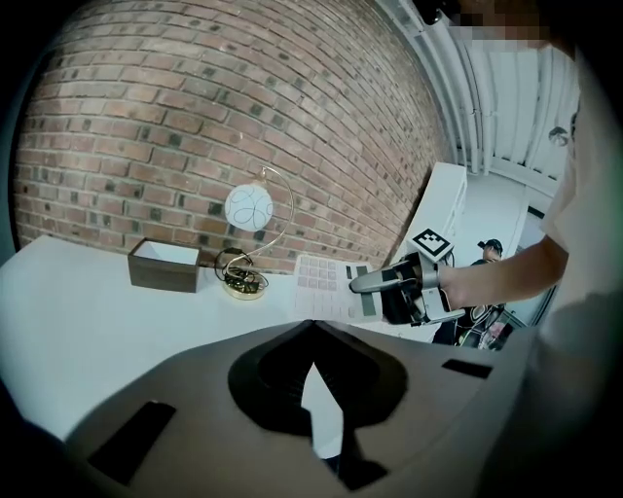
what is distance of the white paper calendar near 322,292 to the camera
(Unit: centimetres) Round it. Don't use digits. twenty-two centimetres
